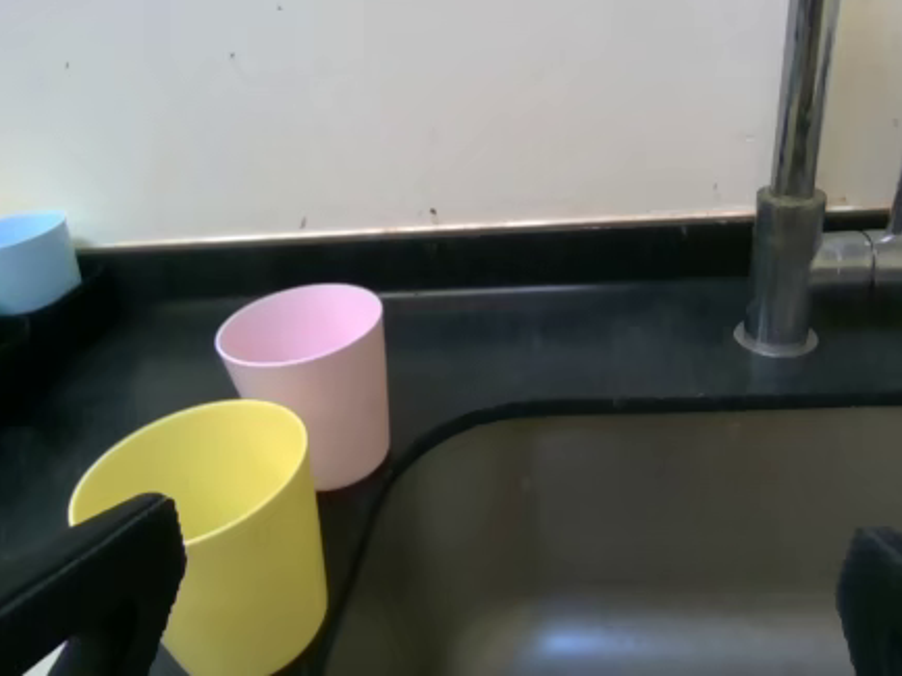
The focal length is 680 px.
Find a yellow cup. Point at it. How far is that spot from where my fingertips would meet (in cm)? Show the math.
Where the fingertips would meet: pixel (513, 549), depth ≈ 9.7 cm
Yellow cup: pixel (215, 456), depth ≈ 26.9 cm
Ahead = object depth - fingertip depth = 26.9 - 9.7 = 17.2 cm
Right of the fingertips ≈ -11.8 cm
Down from the fingertips ≈ 2.4 cm
Straight-line distance = sqrt(ahead^2 + right^2 + down^2) = sqrt(17.2^2 + (-11.8)^2 + 2.4^2) = 21.0 cm
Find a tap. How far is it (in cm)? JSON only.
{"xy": [807, 258], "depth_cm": 38.3}
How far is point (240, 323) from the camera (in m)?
0.324
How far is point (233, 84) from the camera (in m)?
0.465
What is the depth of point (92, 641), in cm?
7.8
